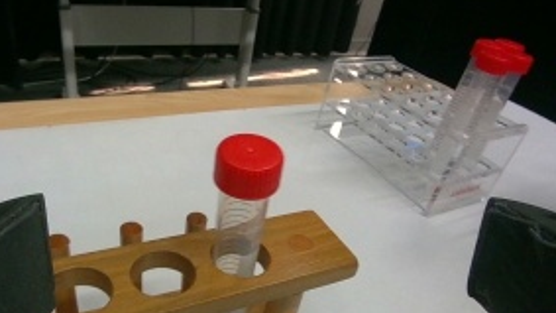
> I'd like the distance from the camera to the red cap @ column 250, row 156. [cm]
12.6 centimeters
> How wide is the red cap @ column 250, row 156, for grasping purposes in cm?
2.0 centimeters
